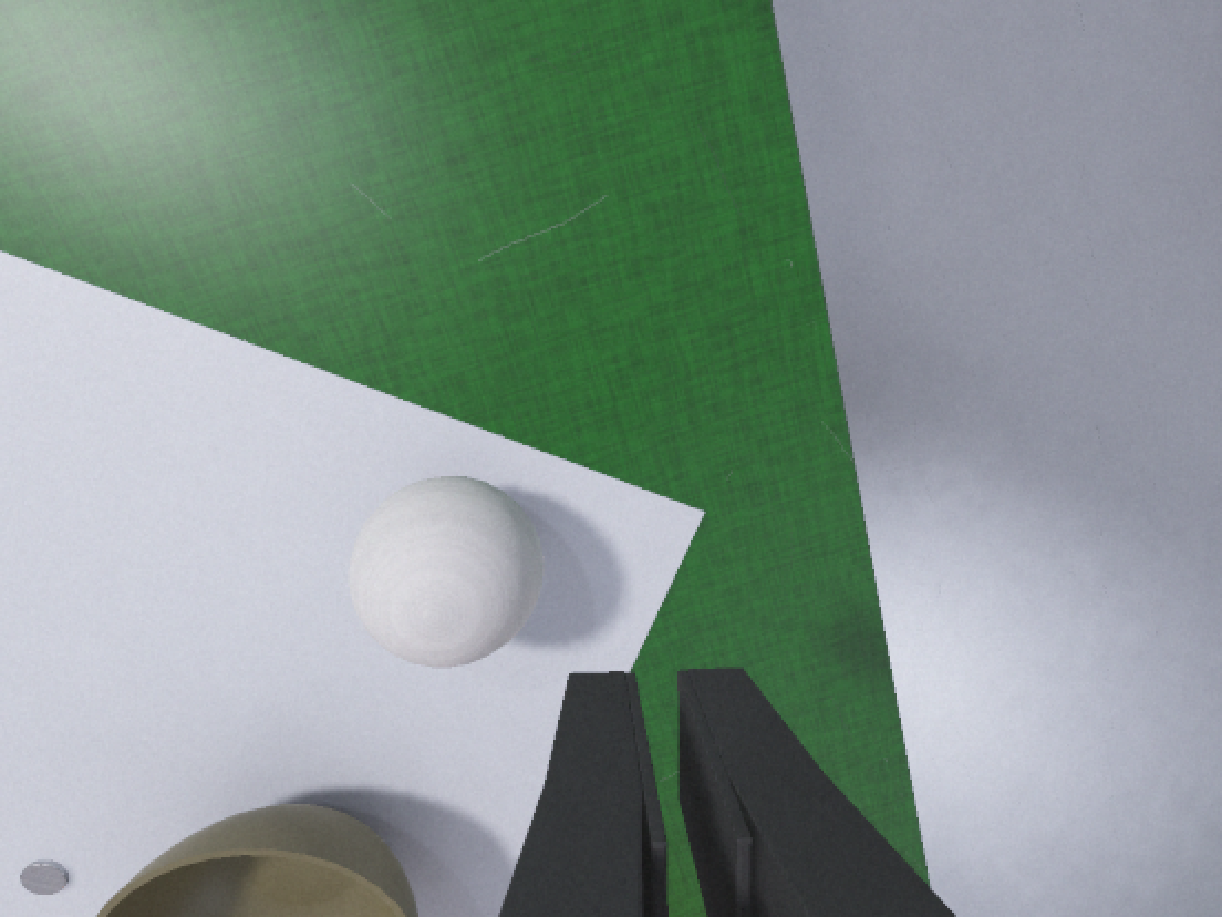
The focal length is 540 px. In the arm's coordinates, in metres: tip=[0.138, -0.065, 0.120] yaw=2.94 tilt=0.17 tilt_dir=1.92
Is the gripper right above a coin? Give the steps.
Coin: pixel (45, 878)
Spot straight below the gripper: (579, 478)
Offset right in the picture ≈ -0.247 m
Offset up in the picture ≈ -0.175 m
Picture right, in the arm's axes = (cos(yaw), sin(yaw)) = (cos(2.94), sin(2.94)) = (-0.980, 0.200)
Picture up, in the arm's axes = (-sin(yaw), cos(yaw)) = (-0.200, -0.980)
Move = offset right × picture right + offset up × picture up = -0.247 × (-0.980, 0.200) + (-0.175) × (-0.200, -0.980) = (0.277, 0.122) m
Goal = tip + move = (0.138, -0.065) + (0.277, 0.122) = (0.415, 0.057) m
Length of the move = √(0.277² + 0.122²) = 0.303 m
Lined up (within 0.02 m)? 0.303 ≥ 0.02, so no
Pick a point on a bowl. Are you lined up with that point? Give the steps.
Bowl: pixel (262, 915)
Spot straight below the gripper: (579, 478)
Offset right in the picture ≈ -0.158 m
Offset up in the picture ≈ -0.208 m
Picture right, in the arm's axes = (cos(yaw), sin(yaw)) = (cos(2.94), sin(2.94)) = (-0.980, 0.200)
Picture up, in the arm's axes = (-sin(yaw), cos(yaw)) = (-0.200, -0.980)
Move = offset right × picture right + offset up × picture up = -0.158 × (-0.980, 0.200) + (-0.208) × (-0.200, -0.980) = (0.196, 0.172) m
Goal = tip + move = (0.138, -0.065) + (0.196, 0.172) = (0.334, 0.107) m
Length of the move = √(0.196² + 0.172²) = 0.261 m
Lined up (within 0.02 m)? 0.261 ≥ 0.02, so no
